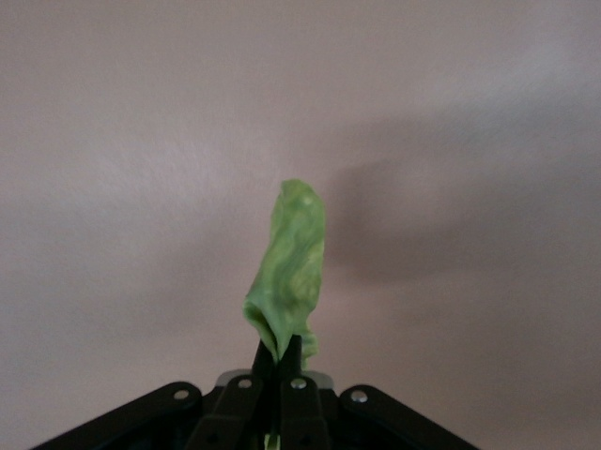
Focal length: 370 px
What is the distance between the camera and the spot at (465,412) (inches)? approximately 12.6 in
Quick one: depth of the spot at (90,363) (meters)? approximately 0.323 m
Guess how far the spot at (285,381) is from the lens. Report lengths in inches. approximately 4.8 in
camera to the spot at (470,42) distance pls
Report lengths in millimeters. approximately 267 mm
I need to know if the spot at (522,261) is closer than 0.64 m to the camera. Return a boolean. true
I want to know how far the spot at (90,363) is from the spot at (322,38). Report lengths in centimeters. approximately 33.7 cm
